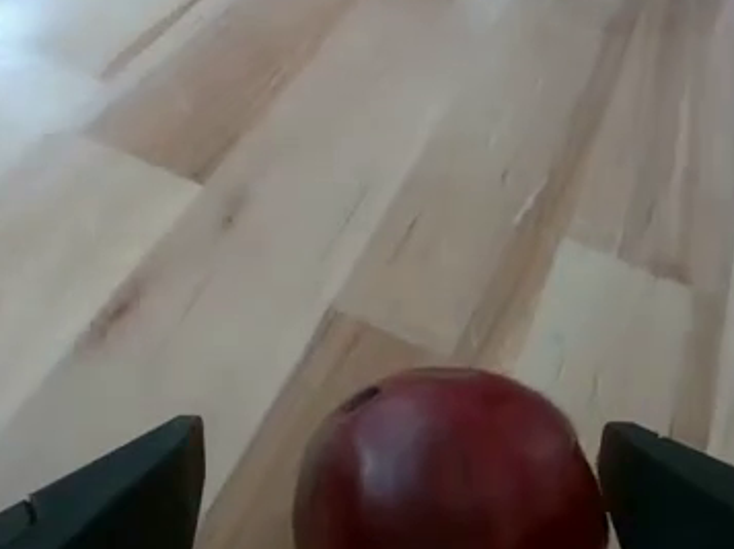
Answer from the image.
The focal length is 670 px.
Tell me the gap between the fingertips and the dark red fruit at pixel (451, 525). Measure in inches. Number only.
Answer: 0.9
